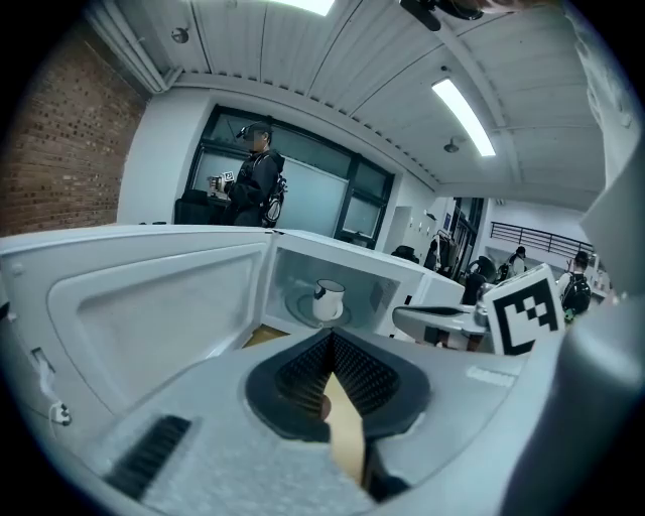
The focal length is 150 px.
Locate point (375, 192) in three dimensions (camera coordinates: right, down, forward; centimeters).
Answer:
(103.4, -131.8, 295.3)

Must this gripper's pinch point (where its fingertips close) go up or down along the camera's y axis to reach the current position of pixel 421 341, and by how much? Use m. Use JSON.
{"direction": "down", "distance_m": 0.045}

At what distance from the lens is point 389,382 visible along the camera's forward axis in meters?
0.056

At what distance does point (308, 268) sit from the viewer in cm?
60.0

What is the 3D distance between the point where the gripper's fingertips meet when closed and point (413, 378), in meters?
0.068

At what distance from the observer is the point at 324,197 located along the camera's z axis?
2.599m

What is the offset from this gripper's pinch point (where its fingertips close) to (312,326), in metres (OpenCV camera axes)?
(-0.040, 0.122, 0.251)

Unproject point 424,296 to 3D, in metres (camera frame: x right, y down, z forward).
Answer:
(0.199, 0.082, 0.269)

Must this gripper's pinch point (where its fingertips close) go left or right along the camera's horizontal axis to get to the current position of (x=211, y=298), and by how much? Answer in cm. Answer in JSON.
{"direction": "left", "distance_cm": 16.6}

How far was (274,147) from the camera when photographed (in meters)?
2.142

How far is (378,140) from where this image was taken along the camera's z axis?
2236 mm

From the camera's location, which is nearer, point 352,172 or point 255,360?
point 255,360

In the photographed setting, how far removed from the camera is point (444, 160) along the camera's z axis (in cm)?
212.9

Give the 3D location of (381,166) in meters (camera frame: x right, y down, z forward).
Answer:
(1.153, -1.855, 2.786)

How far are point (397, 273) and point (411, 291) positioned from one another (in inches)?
2.16

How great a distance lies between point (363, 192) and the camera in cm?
281.6

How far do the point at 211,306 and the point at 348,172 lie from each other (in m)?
3.034

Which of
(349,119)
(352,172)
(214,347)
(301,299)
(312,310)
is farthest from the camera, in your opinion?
(352,172)

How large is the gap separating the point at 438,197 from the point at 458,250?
4.876 ft

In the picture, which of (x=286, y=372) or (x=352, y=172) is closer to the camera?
(x=286, y=372)

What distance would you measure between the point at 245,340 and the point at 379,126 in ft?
9.927

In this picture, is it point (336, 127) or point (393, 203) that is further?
point (393, 203)

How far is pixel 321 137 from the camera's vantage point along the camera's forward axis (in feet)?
7.533

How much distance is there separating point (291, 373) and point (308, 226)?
264.1 centimetres

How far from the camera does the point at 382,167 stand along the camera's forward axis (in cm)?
281.8

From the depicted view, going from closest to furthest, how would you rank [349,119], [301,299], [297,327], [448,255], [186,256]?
[186,256] < [297,327] < [301,299] < [349,119] < [448,255]

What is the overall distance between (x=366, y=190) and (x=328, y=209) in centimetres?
90.0
